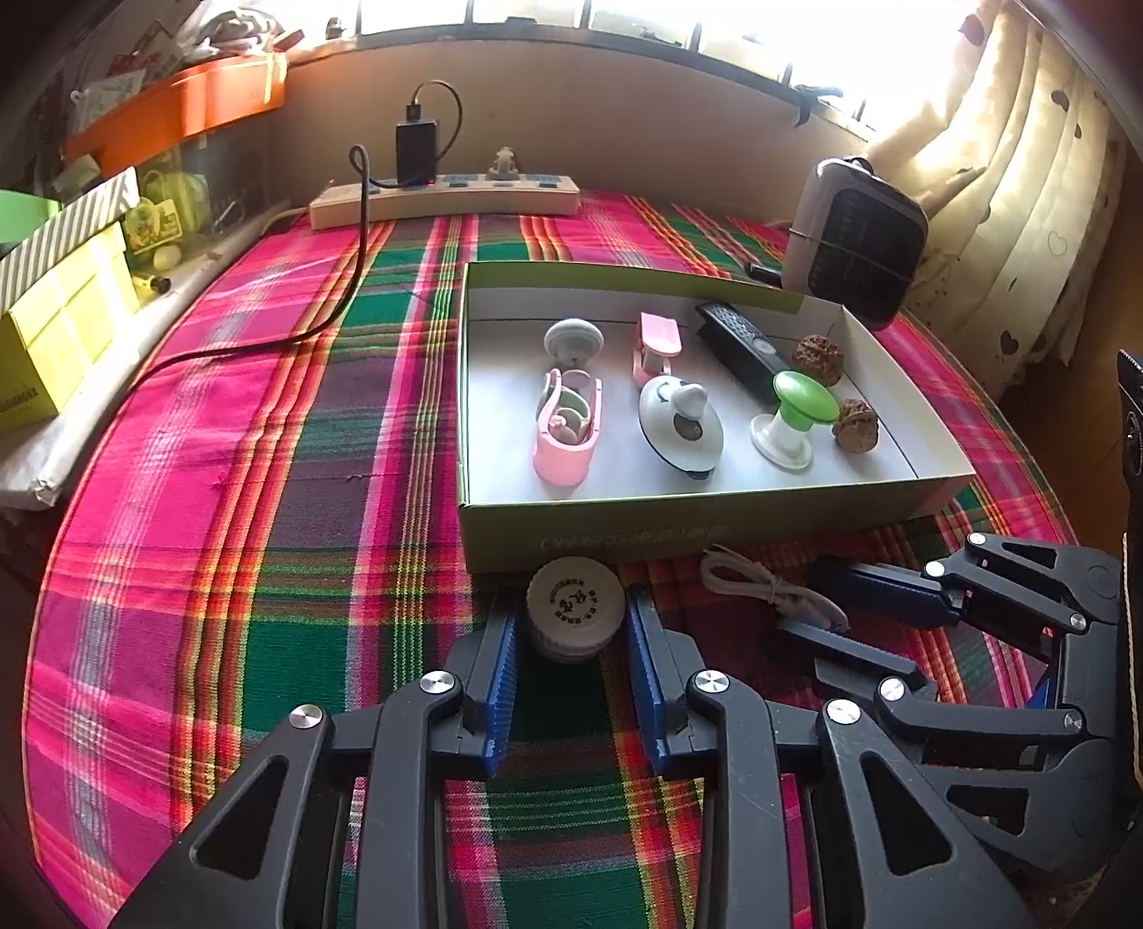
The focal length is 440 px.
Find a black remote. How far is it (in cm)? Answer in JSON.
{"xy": [732, 336], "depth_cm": 20.1}
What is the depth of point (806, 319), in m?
0.24
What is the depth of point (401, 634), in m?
0.12
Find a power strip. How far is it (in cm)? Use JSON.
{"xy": [537, 195], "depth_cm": 33.4}
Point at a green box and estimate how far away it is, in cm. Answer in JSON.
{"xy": [636, 507], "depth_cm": 11.3}
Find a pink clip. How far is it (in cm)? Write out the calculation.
Location: (569, 414)
Opposite edges: (537, 424), (598, 431)
Size in the image = sqrt((598 - 537)^2 + (431 - 424)^2) = 61 px
Actual size: about 2.1 cm
Distance = focal length * actual size / size in the image = 440 * 2.1 / 61 = 15.1 cm
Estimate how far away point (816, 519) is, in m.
0.14
